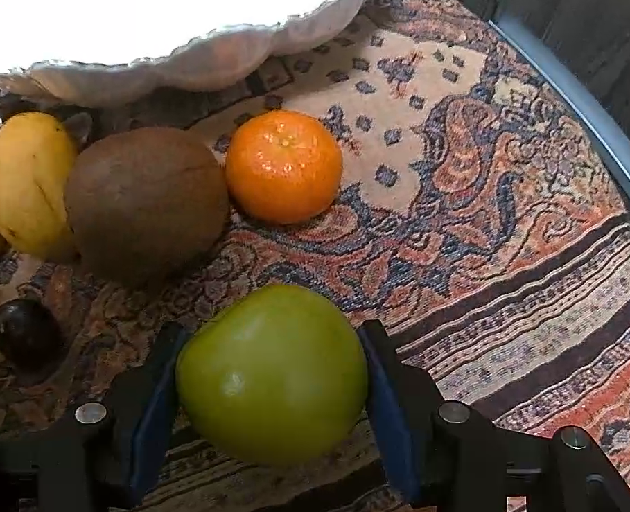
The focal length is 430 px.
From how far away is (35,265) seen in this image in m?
0.161

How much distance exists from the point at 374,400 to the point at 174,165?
9.7 cm

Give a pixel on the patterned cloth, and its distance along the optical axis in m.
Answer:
(508,186), 0.191 m

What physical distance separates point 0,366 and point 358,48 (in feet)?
0.797

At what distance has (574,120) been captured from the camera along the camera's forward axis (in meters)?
0.215

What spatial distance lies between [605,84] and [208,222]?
33.6cm

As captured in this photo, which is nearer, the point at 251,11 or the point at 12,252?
the point at 12,252

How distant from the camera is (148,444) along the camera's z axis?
0.243 ft

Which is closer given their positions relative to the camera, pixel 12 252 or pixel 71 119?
pixel 12 252

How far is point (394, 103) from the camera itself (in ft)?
0.674

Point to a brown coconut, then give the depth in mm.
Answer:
(147, 203), 130 mm

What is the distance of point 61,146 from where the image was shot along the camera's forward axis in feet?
0.513

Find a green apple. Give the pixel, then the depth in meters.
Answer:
[272, 373], 0.087 meters

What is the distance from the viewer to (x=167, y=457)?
0.138 m

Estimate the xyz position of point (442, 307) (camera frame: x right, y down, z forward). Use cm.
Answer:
(5.1, 2.1, 16.6)

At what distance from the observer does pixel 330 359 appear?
93 millimetres

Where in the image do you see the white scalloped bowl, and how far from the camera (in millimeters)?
(300,47), 179 millimeters

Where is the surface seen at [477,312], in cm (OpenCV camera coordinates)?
(6.7, 2.4, 16.5)

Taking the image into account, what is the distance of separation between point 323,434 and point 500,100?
0.202m

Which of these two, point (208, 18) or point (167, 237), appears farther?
point (208, 18)

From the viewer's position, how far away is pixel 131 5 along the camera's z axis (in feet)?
0.736
